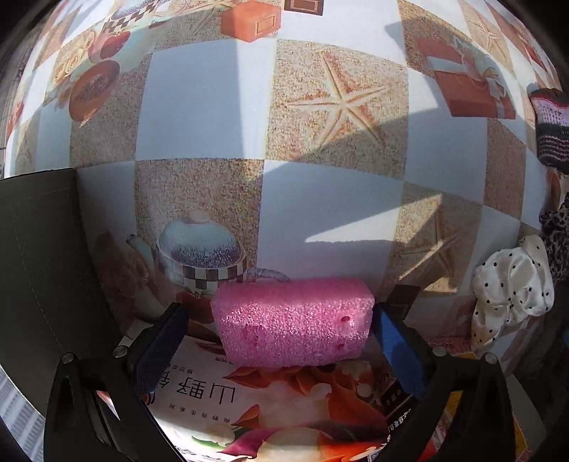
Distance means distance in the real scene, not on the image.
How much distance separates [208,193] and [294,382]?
0.340 ft

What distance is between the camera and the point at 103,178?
8.9cm

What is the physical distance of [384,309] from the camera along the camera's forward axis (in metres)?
0.097

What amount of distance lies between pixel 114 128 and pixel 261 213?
0.095 meters

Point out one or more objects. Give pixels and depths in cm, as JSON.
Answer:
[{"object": "checkered tablecloth", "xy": [199, 114], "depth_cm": 8.0}]

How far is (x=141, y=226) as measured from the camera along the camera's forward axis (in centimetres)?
9.8

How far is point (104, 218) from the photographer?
9.7cm

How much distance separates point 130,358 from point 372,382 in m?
0.126

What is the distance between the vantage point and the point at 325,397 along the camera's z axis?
9.0 cm

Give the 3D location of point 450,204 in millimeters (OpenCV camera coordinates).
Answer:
(92, -20, 90)

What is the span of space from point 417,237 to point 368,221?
0.031 m

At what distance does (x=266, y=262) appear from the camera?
0.103m

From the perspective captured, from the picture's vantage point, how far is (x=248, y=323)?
89 millimetres

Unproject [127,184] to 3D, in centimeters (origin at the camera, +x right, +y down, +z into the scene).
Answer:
(-7.8, -3.0, 9.1)

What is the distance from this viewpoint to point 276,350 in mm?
94

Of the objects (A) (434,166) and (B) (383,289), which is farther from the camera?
(B) (383,289)

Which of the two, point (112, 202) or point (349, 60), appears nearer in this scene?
point (349, 60)
